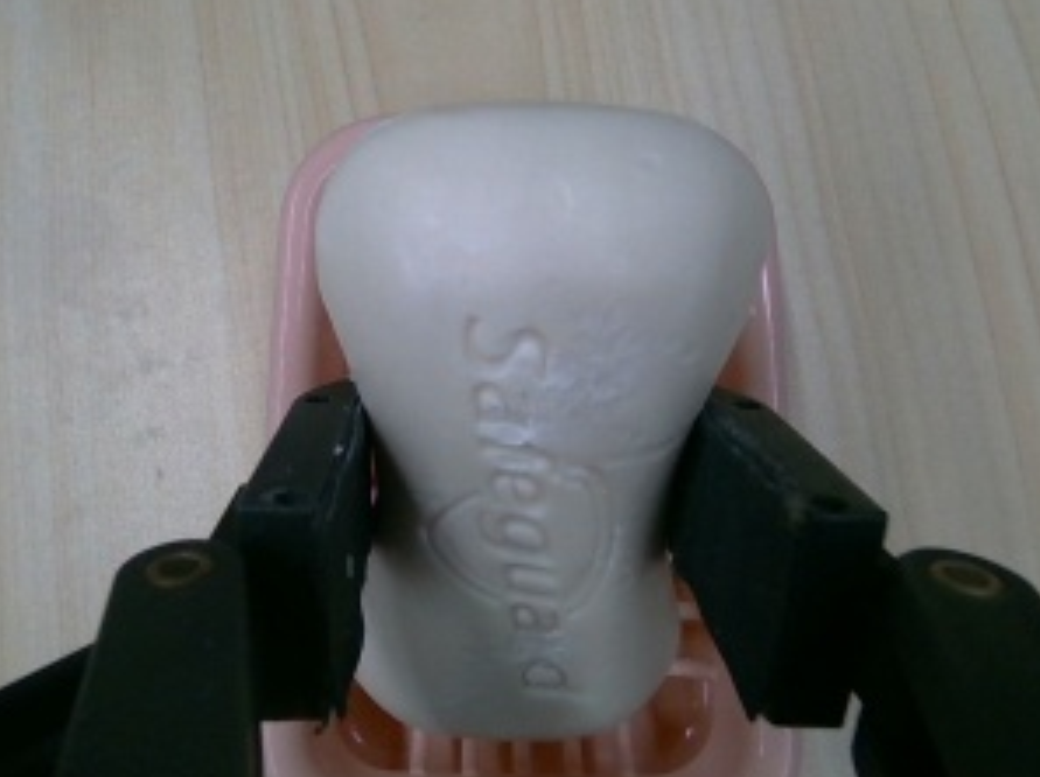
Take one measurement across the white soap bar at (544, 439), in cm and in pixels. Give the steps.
Actual span ~ 6.9 cm
Edge pixels: (544, 106), (544, 736)
Span in pixels = 736 - 106 = 630 px
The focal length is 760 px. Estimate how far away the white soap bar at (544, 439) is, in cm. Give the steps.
Distance from the camera = focal length * actual span / span in pixels = 760 * 6.9 / 630 = 8.3 cm
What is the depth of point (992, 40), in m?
0.170
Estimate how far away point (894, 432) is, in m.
0.156
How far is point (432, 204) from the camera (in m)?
0.079
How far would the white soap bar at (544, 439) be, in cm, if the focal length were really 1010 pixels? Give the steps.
Distance from the camera = focal length * actual span / span in pixels = 1010 * 6.9 / 630 = 11.1 cm
